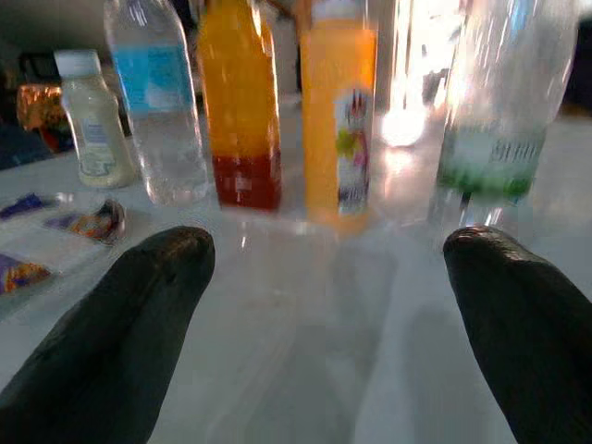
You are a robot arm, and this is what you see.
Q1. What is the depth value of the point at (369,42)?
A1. 245 millimetres.

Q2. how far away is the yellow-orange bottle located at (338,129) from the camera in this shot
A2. 261 millimetres.

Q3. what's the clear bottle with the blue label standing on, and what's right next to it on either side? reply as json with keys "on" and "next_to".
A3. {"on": "pale table", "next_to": ["small pale bottle with a white cap", "bottle that is orange on top and red at the bottom"]}

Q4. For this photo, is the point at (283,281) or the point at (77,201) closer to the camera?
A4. The point at (283,281).

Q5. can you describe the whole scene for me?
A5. several bottles are lined up on a light-coloured tabletop, some clear and some orange, with a few colourful wrappers on the left. two dark gripper fingers reach in from the bottom corners, and nothing is held between them. the background is blurry with a bright light shining behind the bottles.

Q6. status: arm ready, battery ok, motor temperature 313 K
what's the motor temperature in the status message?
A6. 313 K

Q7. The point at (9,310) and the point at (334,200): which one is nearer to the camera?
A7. The point at (9,310).

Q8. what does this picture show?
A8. a row of bottles on a pale table, seen between two dark gripper fingers, with some shiny wrappers off to the left.

